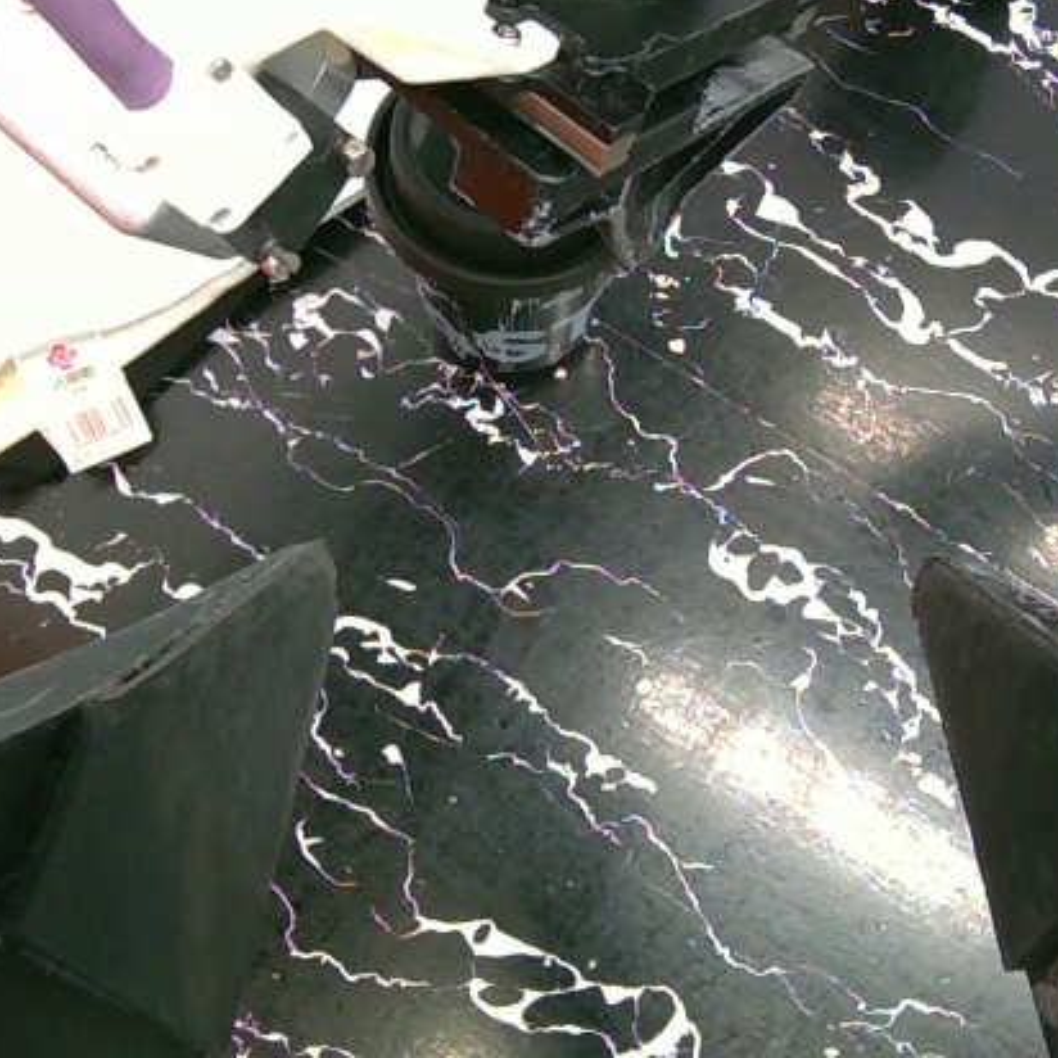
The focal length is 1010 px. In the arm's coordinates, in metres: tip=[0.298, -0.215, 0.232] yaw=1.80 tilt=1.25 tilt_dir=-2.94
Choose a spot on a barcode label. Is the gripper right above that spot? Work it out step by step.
Barcode label: at (91, 414)
Where the gripper would land: (586, 740)
Error right in the image ≈ -0.182 m
Error up in the image ≈ 0.108 m
Image right, in the arm's axes = (cos(yaw), sin(yaw)) = (cos(1.80), sin(1.80)) = (-0.227, 0.974)
Image up, in the arm's axes = (-sin(yaw), cos(yaw)) = (-0.974, -0.227)
Move = error right * image right + error up * image up = -0.182 * (-0.227, 0.974) + 0.108 * (-0.974, -0.227) = (-0.064, -0.202) m
New position = tip + move = (0.298, -0.215) + (-0.064, -0.202) = (0.234, -0.417) m
Distance to move = sqrt((-0.064)^2 + (-0.202)^2) = 0.212 m
Lined up (within 0.02 m)? 0.212 >= 0.02, so no
